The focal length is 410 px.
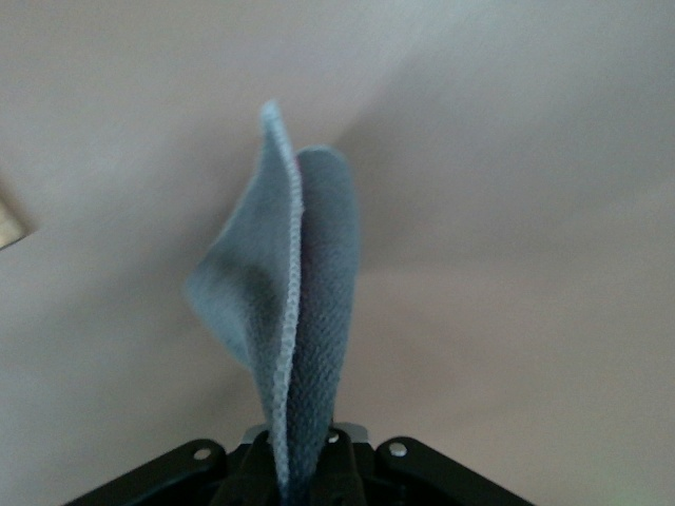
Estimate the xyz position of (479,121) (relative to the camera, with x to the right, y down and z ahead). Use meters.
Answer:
(0.083, -0.079, 0.241)

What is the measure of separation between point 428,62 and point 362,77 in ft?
0.12

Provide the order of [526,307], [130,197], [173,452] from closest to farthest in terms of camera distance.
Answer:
[173,452] < [130,197] < [526,307]

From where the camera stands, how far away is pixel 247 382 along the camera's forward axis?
0.31 m

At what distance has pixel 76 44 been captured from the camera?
0.23 m

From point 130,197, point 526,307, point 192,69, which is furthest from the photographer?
point 526,307

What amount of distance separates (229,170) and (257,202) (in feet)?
0.23

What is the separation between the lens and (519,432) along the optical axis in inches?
13.03

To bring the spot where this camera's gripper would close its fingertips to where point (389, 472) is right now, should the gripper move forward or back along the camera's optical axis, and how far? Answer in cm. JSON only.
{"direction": "back", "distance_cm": 6.0}

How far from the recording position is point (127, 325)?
0.29m

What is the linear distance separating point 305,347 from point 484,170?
186 millimetres

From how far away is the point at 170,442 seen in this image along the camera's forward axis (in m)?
0.34

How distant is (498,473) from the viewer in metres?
0.35

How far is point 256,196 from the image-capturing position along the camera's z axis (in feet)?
0.67

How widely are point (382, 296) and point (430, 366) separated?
7.1 centimetres

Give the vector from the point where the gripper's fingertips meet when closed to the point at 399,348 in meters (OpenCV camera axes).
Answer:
(0.054, 0.009, 0.137)

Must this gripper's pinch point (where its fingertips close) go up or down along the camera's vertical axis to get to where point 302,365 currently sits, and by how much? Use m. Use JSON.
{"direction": "up", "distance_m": 0.029}

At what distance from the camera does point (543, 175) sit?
0.829 feet

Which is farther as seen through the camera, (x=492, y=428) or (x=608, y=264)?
(x=492, y=428)

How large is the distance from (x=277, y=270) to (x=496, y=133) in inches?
7.02

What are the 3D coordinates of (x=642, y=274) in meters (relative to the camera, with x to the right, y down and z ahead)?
(0.208, 0.014, 0.278)

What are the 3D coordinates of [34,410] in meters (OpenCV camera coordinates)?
(-0.242, 0.124, 0.320)

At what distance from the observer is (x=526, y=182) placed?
0.26 m

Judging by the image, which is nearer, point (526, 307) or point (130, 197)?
point (130, 197)

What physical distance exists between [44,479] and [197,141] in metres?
0.33

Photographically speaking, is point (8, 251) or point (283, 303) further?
point (8, 251)

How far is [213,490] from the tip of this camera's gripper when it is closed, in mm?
62
